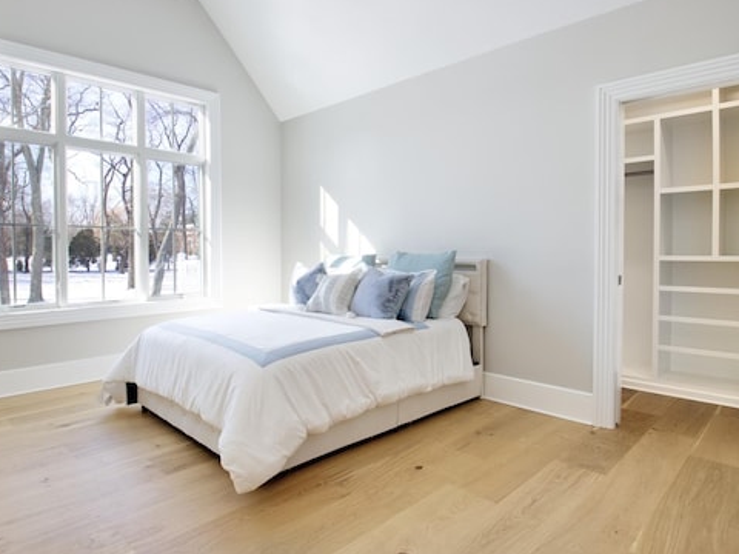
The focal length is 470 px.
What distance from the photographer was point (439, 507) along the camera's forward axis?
6.47ft

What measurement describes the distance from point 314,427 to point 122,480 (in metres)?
0.91

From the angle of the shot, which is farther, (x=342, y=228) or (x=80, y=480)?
(x=342, y=228)

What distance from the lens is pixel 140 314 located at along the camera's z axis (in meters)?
3.87

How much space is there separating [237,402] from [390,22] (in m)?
2.91

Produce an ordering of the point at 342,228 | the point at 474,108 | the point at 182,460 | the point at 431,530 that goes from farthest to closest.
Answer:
the point at 342,228, the point at 474,108, the point at 182,460, the point at 431,530

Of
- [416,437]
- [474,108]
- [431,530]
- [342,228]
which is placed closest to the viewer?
[431,530]

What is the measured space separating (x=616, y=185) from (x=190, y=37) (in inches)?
145

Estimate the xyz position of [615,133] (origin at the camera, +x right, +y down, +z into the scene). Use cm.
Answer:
(141, -84, 289)

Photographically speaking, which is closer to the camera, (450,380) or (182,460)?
(182,460)

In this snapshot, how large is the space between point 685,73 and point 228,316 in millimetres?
2932

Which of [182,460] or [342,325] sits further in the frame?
[342,325]

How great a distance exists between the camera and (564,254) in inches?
122

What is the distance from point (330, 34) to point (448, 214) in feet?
5.84

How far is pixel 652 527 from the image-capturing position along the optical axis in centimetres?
192

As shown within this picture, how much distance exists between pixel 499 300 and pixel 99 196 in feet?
10.6

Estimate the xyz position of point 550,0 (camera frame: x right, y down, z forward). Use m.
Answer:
(1.07, -1.66, 2.93)

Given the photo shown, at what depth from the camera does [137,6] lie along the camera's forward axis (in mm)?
3725

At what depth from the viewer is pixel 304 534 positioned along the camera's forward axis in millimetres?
1735

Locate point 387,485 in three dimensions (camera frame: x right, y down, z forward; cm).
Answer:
(7, 93, 214)

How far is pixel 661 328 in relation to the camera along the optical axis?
4.07 metres

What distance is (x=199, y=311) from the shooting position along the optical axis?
14.0ft

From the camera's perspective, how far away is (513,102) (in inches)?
129
